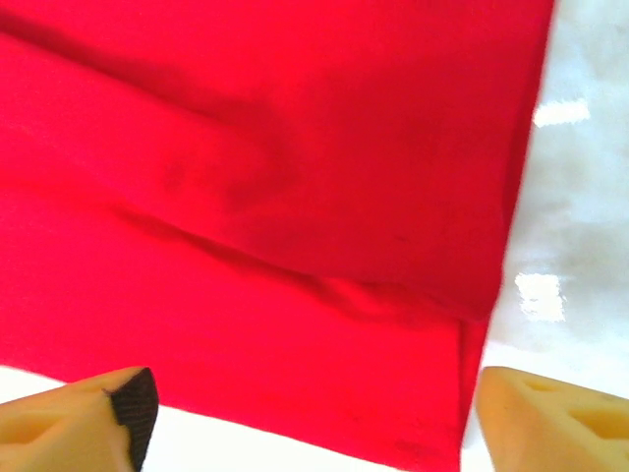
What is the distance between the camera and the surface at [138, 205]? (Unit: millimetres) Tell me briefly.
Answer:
Around 140 mm.
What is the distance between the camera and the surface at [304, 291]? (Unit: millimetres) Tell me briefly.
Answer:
Around 135 mm.
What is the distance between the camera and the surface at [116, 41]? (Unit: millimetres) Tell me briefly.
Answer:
Around 130 mm.
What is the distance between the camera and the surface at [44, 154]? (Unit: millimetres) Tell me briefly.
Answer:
Around 147 mm.
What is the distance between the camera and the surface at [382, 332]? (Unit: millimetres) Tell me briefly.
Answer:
Around 131 mm.
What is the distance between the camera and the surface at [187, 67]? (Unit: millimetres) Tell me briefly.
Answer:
Around 126 mm.
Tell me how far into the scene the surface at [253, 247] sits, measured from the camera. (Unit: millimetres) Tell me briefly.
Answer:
Depth: 133 mm.
